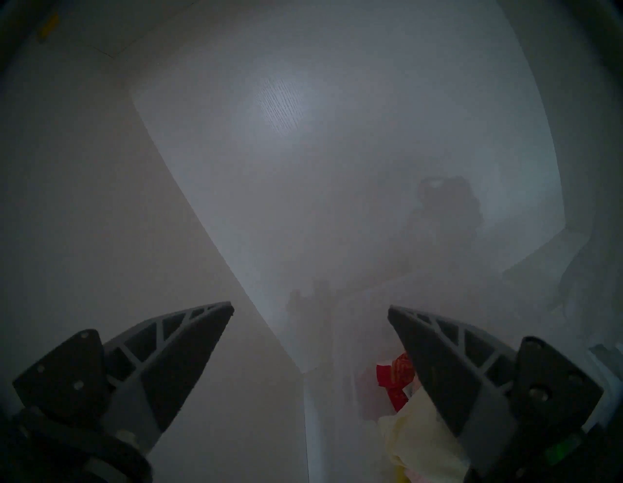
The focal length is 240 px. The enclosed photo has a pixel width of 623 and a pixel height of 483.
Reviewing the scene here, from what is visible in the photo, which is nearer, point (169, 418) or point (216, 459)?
point (169, 418)

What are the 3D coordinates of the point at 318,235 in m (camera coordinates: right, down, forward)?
(0.020, -0.011, 0.554)

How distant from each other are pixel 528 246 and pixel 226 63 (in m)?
0.929

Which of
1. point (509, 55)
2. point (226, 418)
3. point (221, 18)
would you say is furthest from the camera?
point (509, 55)

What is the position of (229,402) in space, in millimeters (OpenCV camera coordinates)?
(-123, 248, 334)

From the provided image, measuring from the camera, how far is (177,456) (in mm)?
201

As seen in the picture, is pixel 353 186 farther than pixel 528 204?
No

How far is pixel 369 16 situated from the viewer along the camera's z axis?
0.429m

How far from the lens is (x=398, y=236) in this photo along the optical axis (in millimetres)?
573

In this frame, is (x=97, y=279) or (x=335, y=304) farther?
(x=335, y=304)

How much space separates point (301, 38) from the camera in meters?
0.435

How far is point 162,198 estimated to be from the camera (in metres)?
0.418

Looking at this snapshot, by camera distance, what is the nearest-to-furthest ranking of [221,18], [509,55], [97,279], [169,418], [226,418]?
1. [169,418]
2. [97,279]
3. [226,418]
4. [221,18]
5. [509,55]

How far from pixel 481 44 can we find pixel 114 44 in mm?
843

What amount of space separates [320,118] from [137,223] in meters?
0.395

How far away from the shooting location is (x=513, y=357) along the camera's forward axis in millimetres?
57

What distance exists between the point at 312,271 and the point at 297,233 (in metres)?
0.101

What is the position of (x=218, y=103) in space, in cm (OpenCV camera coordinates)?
(-18.8, -28.3, 45.7)

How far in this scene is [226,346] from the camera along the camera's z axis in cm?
40.0

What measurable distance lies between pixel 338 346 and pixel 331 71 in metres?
0.666

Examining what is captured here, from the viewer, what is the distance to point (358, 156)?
0.513 meters

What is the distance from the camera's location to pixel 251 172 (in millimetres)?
502

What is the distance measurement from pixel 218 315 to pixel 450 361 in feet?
0.290
